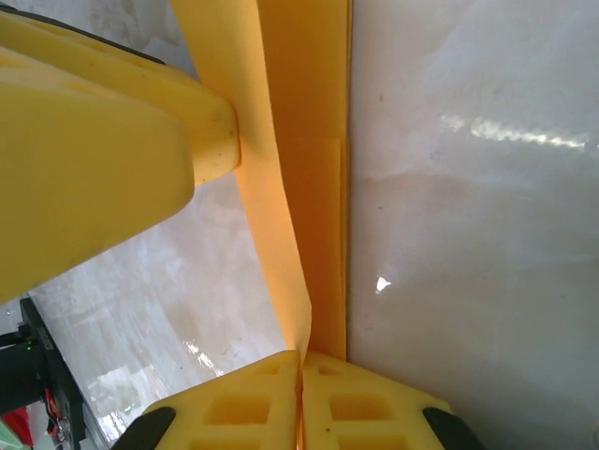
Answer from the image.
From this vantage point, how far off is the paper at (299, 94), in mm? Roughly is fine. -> 71 millimeters
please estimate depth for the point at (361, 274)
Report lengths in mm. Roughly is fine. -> 78 millimeters
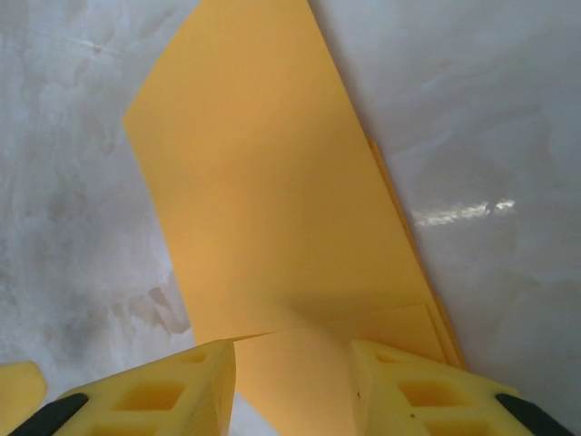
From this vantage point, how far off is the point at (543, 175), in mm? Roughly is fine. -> 71 millimeters
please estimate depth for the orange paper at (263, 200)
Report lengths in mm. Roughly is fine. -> 110 millimeters
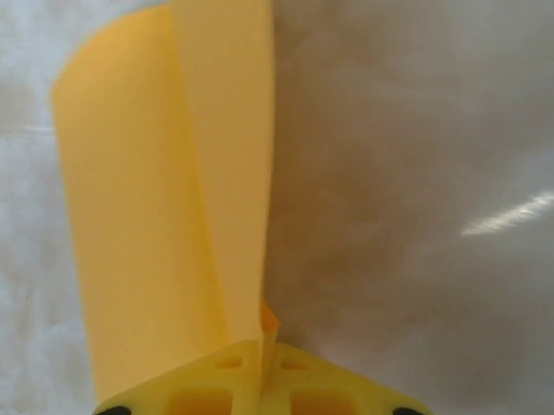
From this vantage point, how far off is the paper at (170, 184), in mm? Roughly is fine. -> 147 millimeters
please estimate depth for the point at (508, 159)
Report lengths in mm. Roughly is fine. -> 92 millimeters
